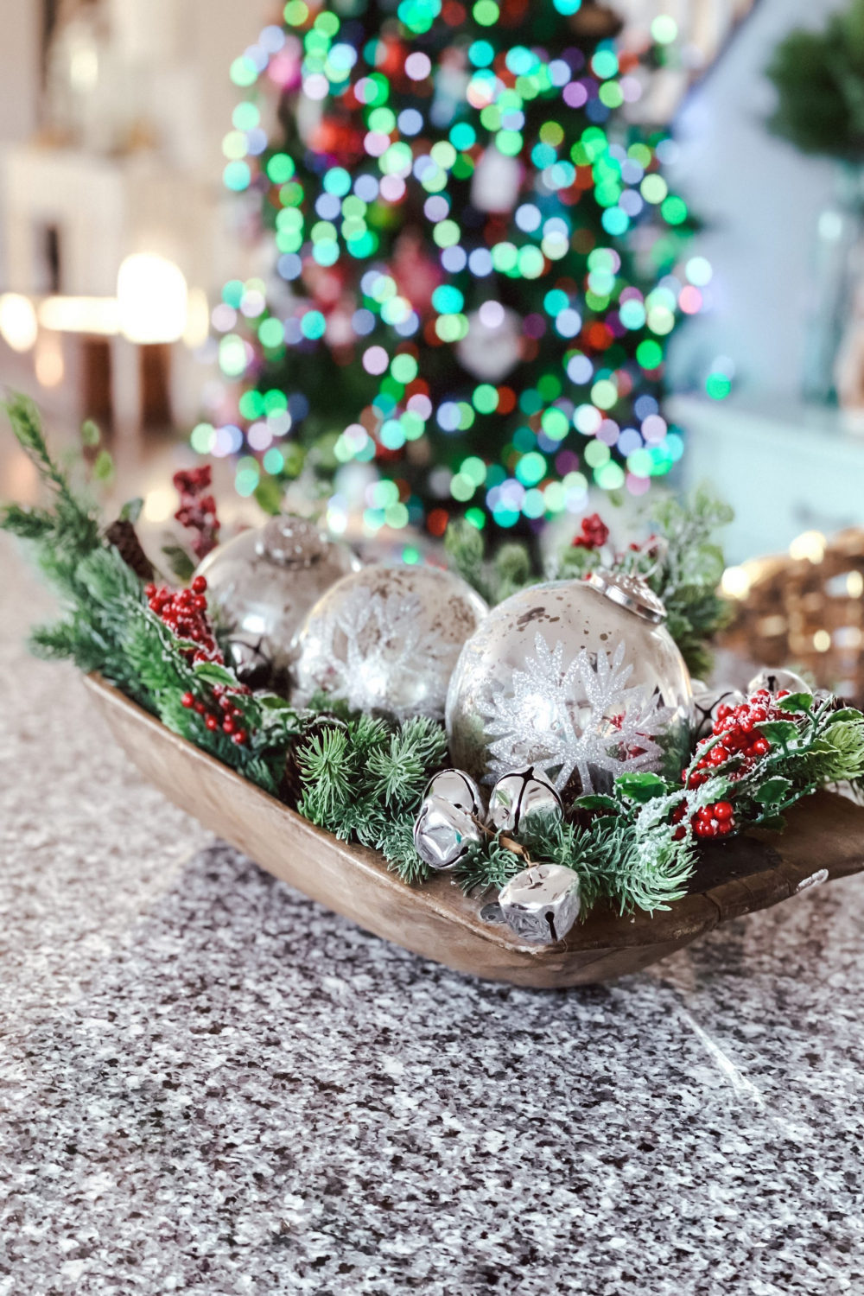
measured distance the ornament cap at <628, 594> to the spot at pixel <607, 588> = 12 mm
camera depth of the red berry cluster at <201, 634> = 914 mm
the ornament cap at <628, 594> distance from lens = 876 mm
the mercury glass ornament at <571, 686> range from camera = 853 mm
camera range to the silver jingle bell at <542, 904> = 753 mm
